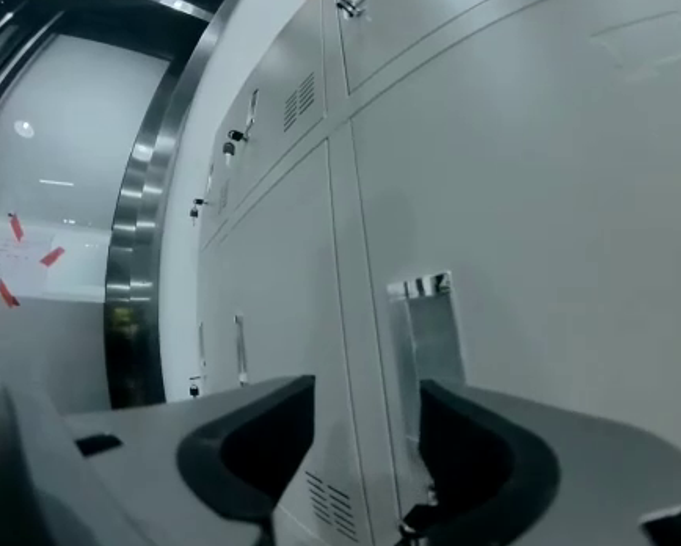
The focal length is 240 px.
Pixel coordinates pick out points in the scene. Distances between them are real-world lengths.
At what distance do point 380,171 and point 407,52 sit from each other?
106mm

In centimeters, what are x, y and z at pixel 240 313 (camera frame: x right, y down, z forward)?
(-14.3, 5.8, 33.2)

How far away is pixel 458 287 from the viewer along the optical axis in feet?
0.359

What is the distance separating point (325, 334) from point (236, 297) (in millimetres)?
220

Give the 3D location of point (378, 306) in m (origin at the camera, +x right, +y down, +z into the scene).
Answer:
(0.024, 0.022, 0.148)

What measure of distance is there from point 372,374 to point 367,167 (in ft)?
0.476

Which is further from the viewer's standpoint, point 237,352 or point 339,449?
point 237,352

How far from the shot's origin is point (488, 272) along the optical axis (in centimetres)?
9.8

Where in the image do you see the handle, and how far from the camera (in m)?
(424, 323), 0.123 m

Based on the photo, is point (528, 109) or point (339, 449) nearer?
point (528, 109)

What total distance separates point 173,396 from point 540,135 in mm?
795

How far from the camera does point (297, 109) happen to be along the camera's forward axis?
0.257 metres

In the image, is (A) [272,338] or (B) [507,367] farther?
(A) [272,338]

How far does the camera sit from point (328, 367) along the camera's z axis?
0.182 meters

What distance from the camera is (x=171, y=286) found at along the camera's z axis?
1.937 feet

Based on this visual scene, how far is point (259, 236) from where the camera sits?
0.296 metres

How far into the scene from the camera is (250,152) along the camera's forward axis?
1.199 ft

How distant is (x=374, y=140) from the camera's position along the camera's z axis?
0.516ft
